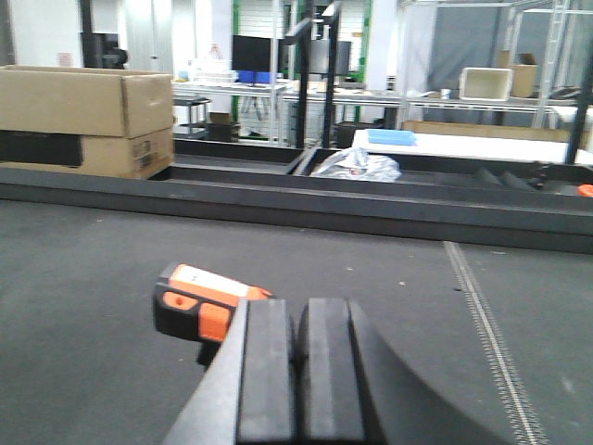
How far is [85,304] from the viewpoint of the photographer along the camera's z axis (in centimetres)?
66.7

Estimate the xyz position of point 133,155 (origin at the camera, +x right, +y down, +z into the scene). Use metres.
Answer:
(-0.376, -0.123, 1.068)

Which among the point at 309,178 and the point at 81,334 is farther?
the point at 309,178

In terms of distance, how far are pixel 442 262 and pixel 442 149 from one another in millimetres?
1393

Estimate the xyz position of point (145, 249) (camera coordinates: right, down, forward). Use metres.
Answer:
(-0.278, 0.076, 0.852)

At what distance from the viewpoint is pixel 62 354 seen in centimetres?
56.1

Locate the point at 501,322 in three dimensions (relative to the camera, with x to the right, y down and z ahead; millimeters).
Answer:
(291, 162, 665)

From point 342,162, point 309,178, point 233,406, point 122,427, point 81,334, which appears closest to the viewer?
point 233,406

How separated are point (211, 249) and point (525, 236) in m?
0.61

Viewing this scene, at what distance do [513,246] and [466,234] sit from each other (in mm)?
92

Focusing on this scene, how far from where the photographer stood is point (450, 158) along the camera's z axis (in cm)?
183.9

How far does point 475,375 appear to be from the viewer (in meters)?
0.56

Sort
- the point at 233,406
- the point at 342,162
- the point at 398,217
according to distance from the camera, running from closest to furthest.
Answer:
the point at 233,406 < the point at 398,217 < the point at 342,162

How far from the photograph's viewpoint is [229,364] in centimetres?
9.2

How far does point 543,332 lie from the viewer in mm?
645

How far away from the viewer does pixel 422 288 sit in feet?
2.46

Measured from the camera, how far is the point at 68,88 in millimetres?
999

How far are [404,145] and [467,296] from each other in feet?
4.93

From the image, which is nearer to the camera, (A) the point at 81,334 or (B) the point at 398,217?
(A) the point at 81,334

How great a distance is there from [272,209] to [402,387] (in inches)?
35.39

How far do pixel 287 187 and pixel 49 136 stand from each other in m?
0.57

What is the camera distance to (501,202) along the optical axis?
113.5 centimetres

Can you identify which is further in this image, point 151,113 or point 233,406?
point 151,113
